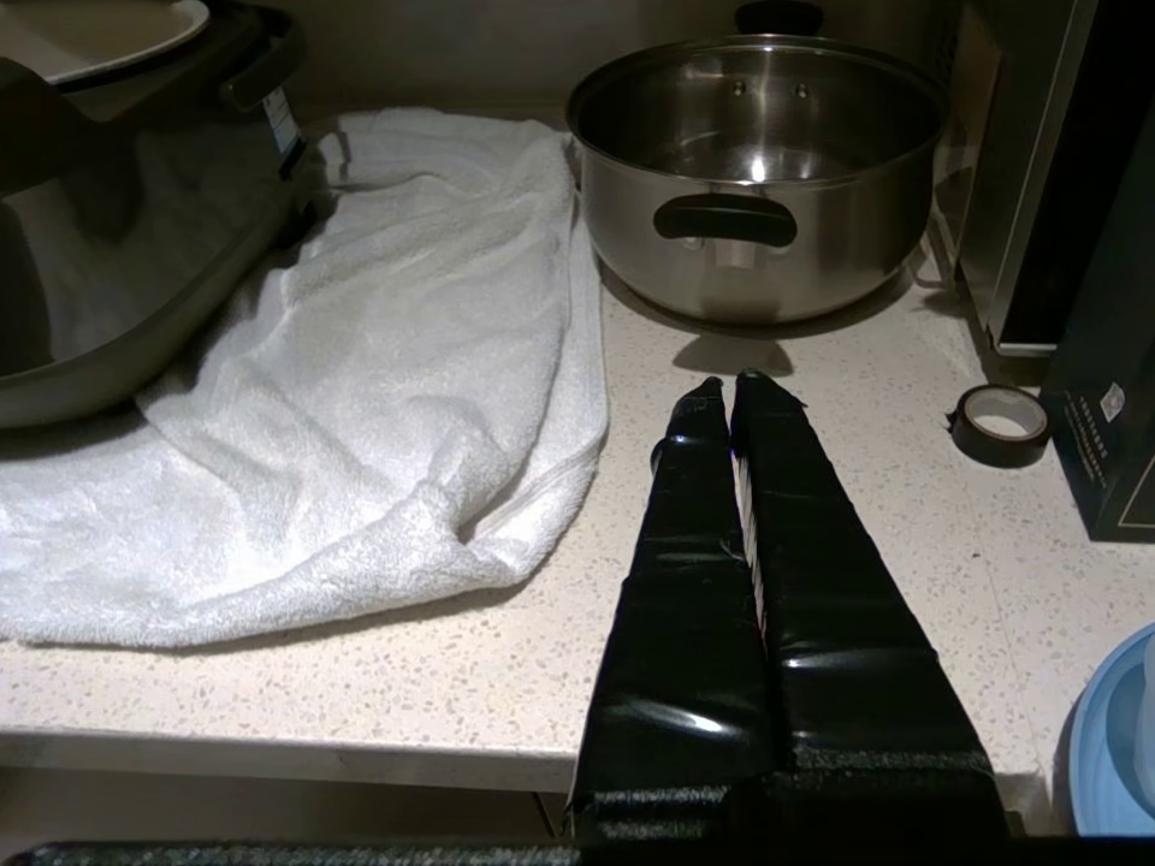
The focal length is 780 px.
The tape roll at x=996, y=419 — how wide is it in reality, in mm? The physical width of the tape roll at x=996, y=419 comes out to 54 mm.
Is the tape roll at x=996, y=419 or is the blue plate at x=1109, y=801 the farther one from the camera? For the tape roll at x=996, y=419 versus the blue plate at x=1109, y=801, the deeper object is the tape roll.
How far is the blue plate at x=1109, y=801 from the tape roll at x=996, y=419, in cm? As the crow flies, the blue plate at x=1109, y=801 to the tape roll at x=996, y=419 is 22.1 cm.
